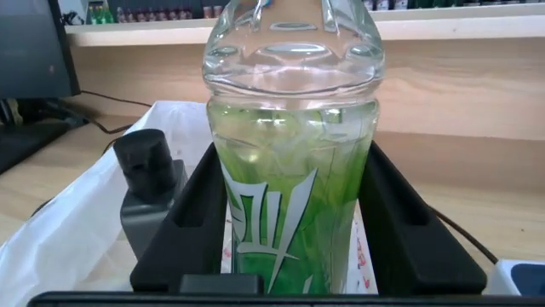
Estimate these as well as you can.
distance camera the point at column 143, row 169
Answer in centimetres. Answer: approximately 18.0 centimetres
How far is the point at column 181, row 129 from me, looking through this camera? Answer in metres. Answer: approximately 0.308 metres
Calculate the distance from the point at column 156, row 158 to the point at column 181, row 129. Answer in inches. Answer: approximately 5.2 inches
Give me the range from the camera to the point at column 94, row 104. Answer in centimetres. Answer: approximately 61.3 centimetres
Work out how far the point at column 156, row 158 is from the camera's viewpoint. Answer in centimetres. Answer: approximately 18.2 centimetres
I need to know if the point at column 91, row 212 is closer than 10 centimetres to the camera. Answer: no
